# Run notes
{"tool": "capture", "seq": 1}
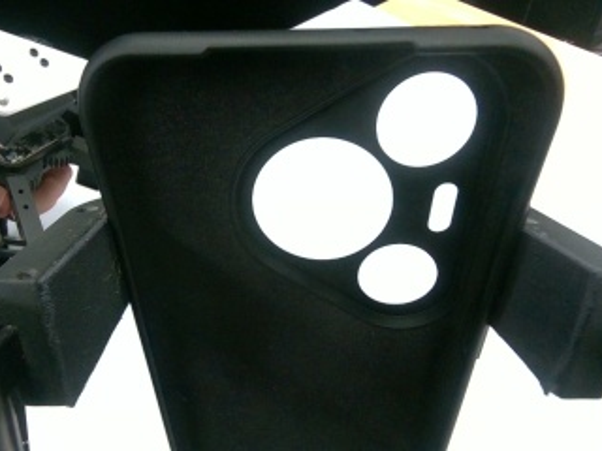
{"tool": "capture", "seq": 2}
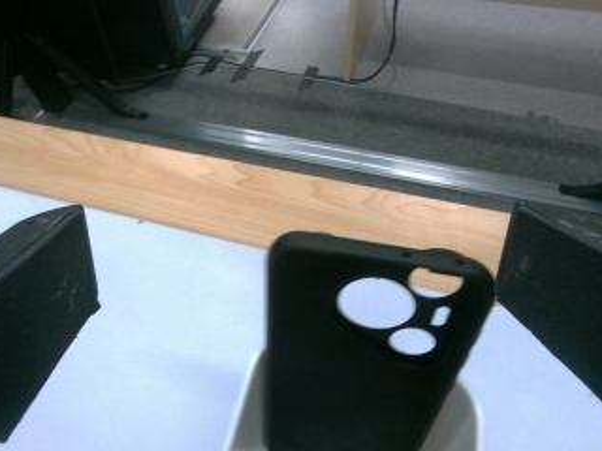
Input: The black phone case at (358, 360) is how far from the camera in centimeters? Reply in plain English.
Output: Maybe 17.2 cm.
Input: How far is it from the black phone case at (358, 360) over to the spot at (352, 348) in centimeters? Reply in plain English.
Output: About 0.7 cm, straight-line.
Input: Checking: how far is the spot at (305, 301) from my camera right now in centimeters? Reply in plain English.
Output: Depth: 15.5 cm.
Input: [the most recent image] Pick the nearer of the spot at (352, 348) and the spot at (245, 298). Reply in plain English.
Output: The spot at (352, 348) is closer to the camera.
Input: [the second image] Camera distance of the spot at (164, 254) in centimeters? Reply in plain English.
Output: 32.3 cm or so.
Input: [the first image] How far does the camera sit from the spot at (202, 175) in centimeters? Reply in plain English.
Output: About 7.6 cm.
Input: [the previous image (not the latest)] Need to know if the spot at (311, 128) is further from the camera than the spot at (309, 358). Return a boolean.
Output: False
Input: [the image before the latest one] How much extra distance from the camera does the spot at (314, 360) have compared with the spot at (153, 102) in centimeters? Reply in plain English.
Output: 2.6 cm more distance.
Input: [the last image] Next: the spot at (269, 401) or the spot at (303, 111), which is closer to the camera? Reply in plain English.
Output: I'd say the spot at (269, 401).
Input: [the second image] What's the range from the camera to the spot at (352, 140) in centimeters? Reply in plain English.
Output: It's roughly 133.2 cm from the lens.
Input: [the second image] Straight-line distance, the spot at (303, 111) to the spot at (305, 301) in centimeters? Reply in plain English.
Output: Roughly 132.9 cm in a straight line.
